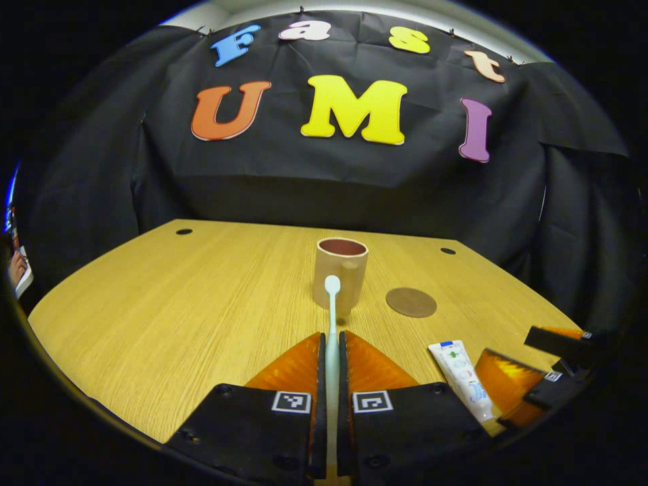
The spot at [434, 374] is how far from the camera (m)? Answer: The spot at [434, 374] sits about 0.182 m away.
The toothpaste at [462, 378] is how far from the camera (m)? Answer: The toothpaste at [462, 378] sits about 0.149 m away.
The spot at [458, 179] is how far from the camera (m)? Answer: The spot at [458, 179] sits about 0.621 m away.
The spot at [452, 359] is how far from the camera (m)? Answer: The spot at [452, 359] sits about 0.184 m away.
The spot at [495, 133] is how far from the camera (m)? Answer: The spot at [495, 133] sits about 0.527 m away.
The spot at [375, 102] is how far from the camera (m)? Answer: The spot at [375, 102] sits about 0.550 m away.
